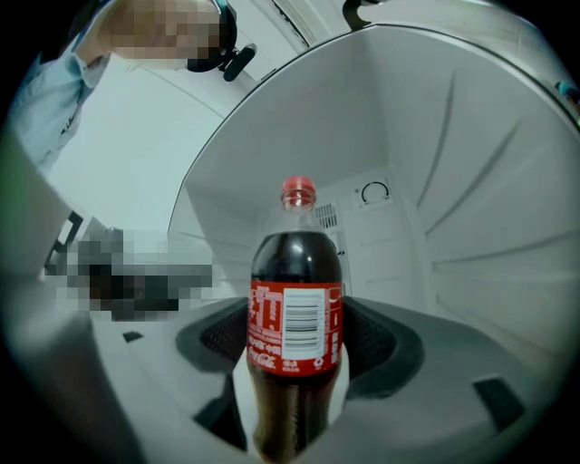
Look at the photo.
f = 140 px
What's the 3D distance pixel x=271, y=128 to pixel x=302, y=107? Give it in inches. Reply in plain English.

1.9 in or so.

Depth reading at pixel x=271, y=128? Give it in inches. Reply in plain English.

Pixel x=271, y=128 sits about 6.0 in away.

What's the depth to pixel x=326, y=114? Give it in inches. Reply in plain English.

Pixel x=326, y=114 sits about 5.2 in away.

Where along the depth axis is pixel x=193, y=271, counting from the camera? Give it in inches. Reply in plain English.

About 8.8 in.

